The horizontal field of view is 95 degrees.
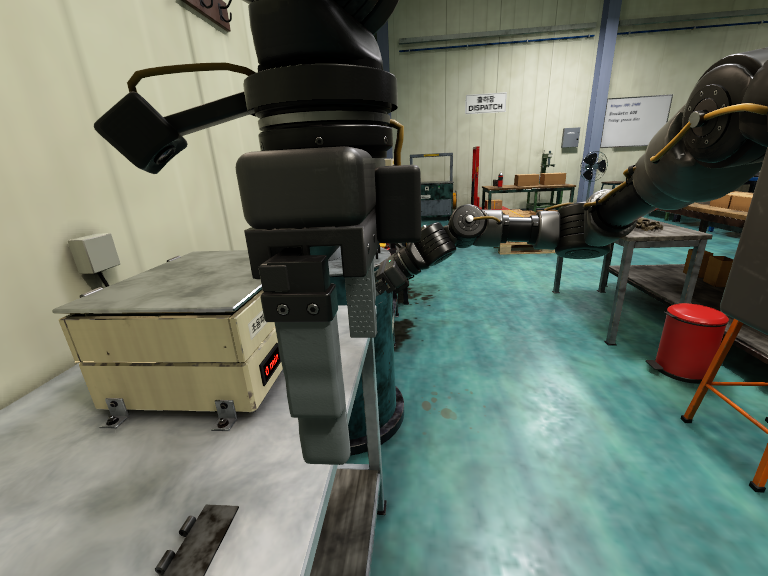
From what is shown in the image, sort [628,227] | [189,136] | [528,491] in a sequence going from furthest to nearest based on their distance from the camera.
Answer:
[528,491] → [189,136] → [628,227]

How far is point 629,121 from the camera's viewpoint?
22.661ft

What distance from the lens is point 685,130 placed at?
36.5 centimetres

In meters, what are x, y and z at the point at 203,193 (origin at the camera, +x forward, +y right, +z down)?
(1.303, -0.671, -0.351)

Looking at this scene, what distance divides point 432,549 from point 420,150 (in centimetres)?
734.1

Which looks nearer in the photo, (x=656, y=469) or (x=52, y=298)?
(x=52, y=298)

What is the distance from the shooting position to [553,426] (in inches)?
64.65

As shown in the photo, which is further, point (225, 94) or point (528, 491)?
point (225, 94)

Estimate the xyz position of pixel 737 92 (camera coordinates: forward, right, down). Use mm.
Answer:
(318, 320, -177)

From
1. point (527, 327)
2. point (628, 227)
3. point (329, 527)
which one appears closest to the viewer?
point (628, 227)

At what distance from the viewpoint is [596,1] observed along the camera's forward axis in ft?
20.74

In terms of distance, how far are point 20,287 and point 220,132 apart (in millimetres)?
963

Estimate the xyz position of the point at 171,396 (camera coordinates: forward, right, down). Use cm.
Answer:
(59.7, -36.2, 18.5)

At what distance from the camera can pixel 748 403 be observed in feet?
5.66

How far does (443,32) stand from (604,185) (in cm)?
447.3

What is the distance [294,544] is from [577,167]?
8.49m

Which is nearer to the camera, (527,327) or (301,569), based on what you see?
(301,569)

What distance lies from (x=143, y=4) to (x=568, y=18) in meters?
7.94

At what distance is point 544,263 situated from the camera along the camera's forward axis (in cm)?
408.3

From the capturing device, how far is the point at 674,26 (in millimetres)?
6350

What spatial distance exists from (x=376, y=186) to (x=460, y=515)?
4.654 ft

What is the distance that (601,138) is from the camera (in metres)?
7.04

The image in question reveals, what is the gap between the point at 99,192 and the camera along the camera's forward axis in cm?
87.5
